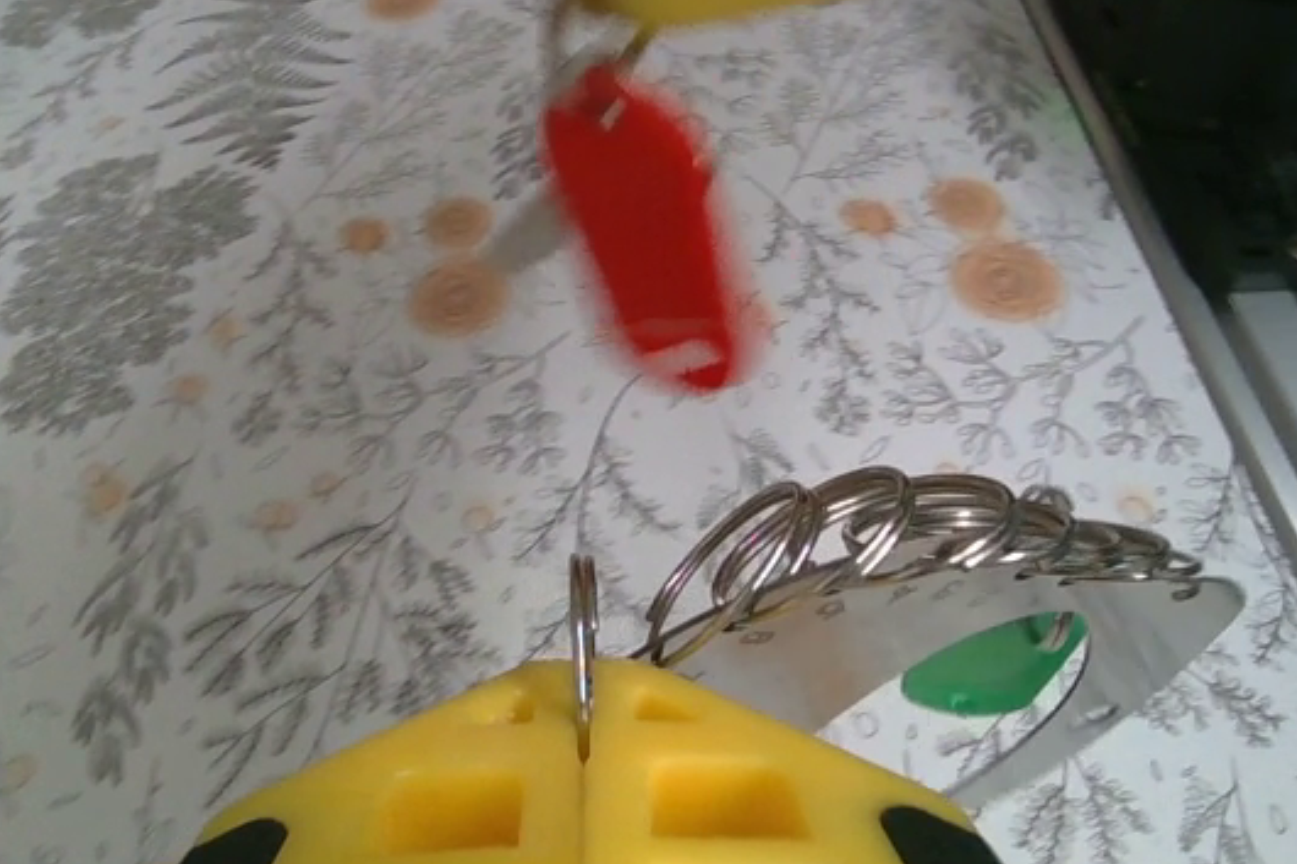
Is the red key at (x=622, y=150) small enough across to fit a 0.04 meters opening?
Yes.
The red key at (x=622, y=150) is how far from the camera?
Somewhere near 11.0 centimeters.
